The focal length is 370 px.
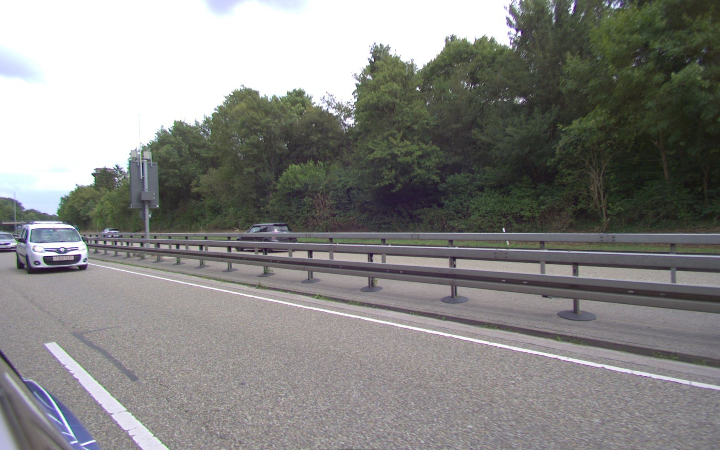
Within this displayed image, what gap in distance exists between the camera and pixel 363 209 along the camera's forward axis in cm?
3178

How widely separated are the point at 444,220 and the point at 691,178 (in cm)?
1365

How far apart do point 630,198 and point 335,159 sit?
29437 millimetres

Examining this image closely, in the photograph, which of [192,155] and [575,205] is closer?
[575,205]

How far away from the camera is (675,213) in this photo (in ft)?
60.1

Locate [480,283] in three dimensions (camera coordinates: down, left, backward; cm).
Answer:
(95, -207, -616)

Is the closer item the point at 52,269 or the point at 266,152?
the point at 52,269

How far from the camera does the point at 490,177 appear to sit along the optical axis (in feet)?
79.4

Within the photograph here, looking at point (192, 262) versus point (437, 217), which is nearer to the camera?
point (192, 262)

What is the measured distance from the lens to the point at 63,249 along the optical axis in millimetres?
15110

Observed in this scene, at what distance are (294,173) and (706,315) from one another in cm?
3369

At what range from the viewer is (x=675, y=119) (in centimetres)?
1615

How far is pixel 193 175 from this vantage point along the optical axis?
52.9 meters

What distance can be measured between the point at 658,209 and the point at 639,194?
3.39 ft

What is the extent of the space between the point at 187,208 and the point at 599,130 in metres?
51.5

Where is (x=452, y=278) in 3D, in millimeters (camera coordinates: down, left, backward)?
(933, -1737, -6602)

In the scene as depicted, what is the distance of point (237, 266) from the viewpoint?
1334 cm

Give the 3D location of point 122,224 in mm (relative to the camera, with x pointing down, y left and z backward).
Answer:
(156, 48109, -77594)

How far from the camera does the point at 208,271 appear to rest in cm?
1280

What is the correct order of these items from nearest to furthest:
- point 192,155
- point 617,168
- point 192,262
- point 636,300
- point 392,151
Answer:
point 636,300
point 192,262
point 617,168
point 392,151
point 192,155

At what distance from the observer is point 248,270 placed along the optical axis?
40.3ft

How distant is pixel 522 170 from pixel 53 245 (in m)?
25.0

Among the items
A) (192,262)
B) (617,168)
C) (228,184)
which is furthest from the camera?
(228,184)
